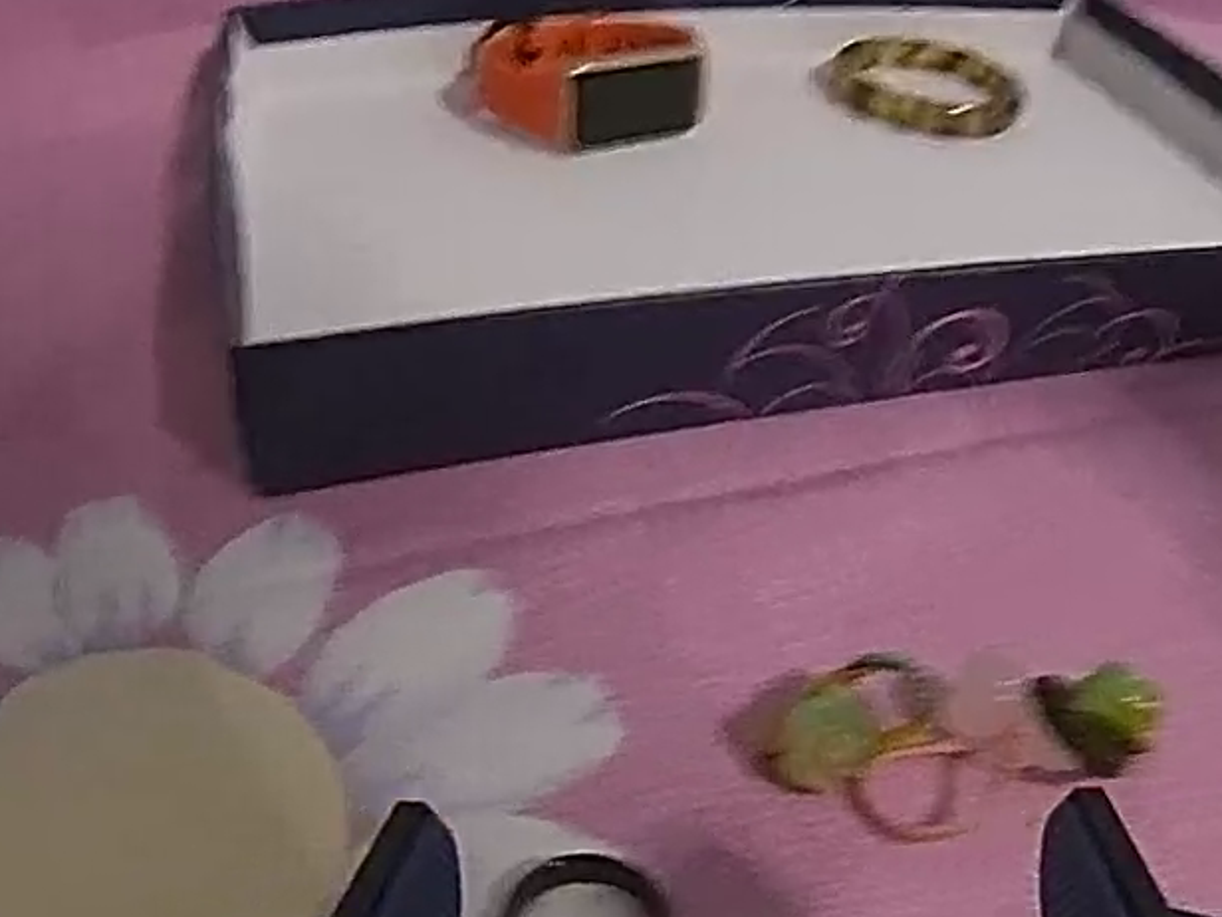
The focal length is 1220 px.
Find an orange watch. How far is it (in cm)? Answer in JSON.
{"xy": [568, 82], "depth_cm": 30.1}
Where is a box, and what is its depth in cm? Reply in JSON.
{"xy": [360, 215], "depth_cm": 28.2}
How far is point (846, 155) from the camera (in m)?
0.33
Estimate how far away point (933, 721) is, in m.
0.19
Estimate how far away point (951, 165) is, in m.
0.34
